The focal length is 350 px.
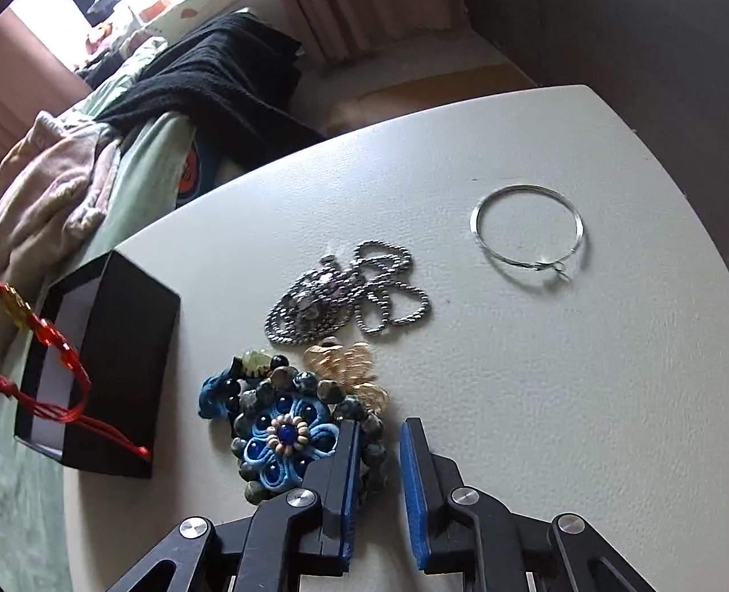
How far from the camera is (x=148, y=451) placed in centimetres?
14.8

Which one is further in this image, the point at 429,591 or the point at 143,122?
the point at 143,122

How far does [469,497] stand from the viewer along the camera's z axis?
0.228ft

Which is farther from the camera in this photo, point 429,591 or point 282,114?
point 282,114

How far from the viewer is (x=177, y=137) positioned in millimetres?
467

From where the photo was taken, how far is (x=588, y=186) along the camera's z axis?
0.457ft

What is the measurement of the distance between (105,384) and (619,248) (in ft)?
0.802

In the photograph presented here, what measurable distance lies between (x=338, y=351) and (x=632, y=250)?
0.438 feet

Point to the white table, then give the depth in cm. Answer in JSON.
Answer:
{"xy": [596, 406], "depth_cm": 9.9}

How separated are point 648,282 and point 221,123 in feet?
2.177

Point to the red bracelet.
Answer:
[21,315]

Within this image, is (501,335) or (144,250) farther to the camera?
(144,250)

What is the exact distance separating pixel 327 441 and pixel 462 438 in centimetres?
4.7

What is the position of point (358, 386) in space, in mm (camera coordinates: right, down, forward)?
(-2, 33, 126)

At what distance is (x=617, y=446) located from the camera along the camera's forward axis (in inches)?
3.50

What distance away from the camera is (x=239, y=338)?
16.5 cm

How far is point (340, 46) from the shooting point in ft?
3.797

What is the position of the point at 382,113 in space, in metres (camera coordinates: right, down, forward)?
(0.051, -0.570, 0.978)

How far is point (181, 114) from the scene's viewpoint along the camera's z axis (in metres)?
0.483
